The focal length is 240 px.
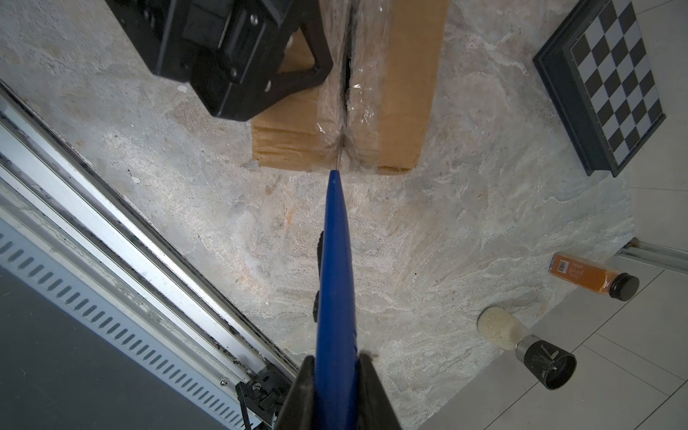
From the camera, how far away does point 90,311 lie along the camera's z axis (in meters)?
0.296

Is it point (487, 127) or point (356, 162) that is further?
point (487, 127)

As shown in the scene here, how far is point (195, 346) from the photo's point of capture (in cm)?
34.0

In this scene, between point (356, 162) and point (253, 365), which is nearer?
point (356, 162)

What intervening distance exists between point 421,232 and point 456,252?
0.084 metres

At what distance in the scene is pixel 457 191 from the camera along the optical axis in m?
0.391

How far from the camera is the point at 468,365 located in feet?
1.664

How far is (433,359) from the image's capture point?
18.72 inches

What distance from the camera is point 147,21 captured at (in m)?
0.096

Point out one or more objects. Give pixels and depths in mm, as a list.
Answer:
- blue cutter [335,261]: 92 mm
- box [402,93]: 172 mm

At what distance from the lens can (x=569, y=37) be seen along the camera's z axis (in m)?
0.332

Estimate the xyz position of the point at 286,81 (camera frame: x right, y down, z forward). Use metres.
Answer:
(-0.027, -0.082, 0.140)

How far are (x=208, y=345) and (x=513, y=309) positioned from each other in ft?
1.888

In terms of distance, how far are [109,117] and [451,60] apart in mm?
424

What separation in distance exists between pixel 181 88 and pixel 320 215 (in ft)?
0.691

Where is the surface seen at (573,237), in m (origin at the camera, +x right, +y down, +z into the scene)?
(0.493, 0.009, 0.490)

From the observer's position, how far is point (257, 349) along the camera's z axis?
1.219 ft

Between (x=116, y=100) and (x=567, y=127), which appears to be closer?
(x=116, y=100)
